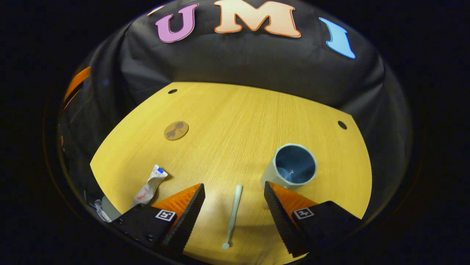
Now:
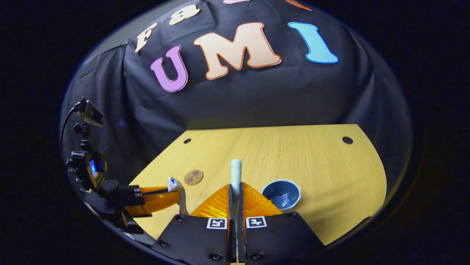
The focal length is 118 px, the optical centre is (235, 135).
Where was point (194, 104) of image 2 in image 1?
[191, 54]
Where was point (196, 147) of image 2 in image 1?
[182, 98]
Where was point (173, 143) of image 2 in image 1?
[155, 93]
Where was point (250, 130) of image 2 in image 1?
[246, 89]
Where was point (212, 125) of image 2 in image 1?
[203, 79]
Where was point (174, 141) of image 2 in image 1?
[157, 92]
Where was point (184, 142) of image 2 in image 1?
[169, 92]
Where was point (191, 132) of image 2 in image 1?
[178, 83]
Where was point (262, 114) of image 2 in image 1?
[263, 76]
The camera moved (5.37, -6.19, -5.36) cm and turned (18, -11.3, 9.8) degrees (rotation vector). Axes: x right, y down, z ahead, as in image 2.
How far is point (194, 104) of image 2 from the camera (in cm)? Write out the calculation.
Same point in image 1: (191, 54)
Lens distortion: too large to triangulate
Depth ≈ 63.6 cm
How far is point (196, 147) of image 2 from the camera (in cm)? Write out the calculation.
Same point in image 1: (182, 98)
Lens distortion: too large to triangulate
Depth ≈ 61.6 cm
